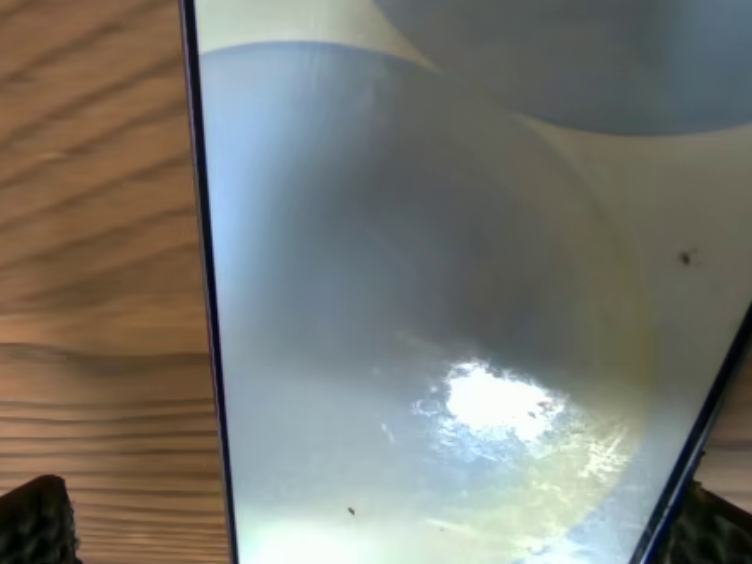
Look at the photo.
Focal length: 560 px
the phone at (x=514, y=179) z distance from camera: 71mm
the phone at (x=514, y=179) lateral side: right
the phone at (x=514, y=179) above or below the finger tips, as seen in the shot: above
